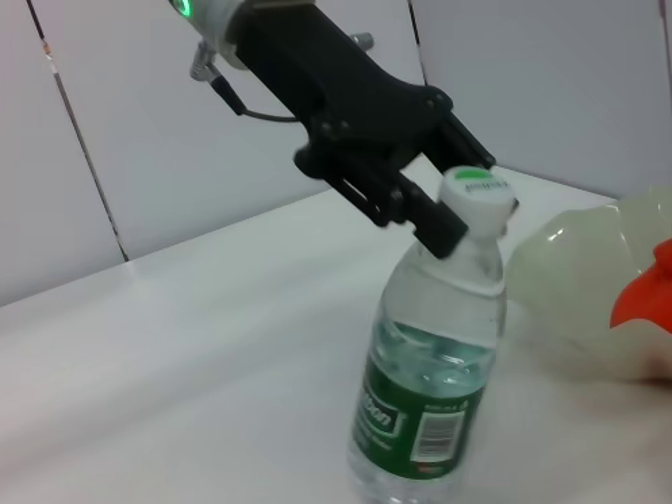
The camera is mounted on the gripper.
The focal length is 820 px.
1. What's the depth to pixel (48, 497) (cm)? Format: JSON
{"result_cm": 51.9}
2. What's the depth to pixel (107, 437) (cm)? Format: JSON
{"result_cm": 56.9}
3. What's the depth to pixel (189, 238) (cm)? Format: JSON
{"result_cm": 95.1}
4. What's the depth to pixel (69, 74) (cm)? Format: JSON
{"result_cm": 85.6}
5. What's the depth to pixel (276, 338) (cm)? Format: JSON
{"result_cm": 64.3}
6. What's the depth to pixel (307, 312) (cm)? Format: JSON
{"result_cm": 67.4}
7. What's the range from the camera to pixel (187, 147) (cm)? Format: JSON
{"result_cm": 91.8}
